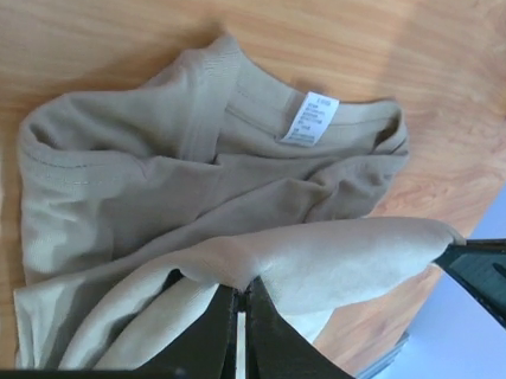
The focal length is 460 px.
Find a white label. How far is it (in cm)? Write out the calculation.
Location: (316, 111)
Edges: (297, 143), (325, 97)
Size in pixels = √((325 - 297)² + (143 - 97)²) = 54 px
Physical size ≈ 2.8 cm
Distance from the camera = focal length × physical size / size in pixels = 460 × 2.8 / 54 = 23.9 cm
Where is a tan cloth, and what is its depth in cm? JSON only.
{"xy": [151, 171], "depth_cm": 18.3}
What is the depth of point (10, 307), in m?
0.191
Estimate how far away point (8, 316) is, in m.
0.193
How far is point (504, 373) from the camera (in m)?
0.804
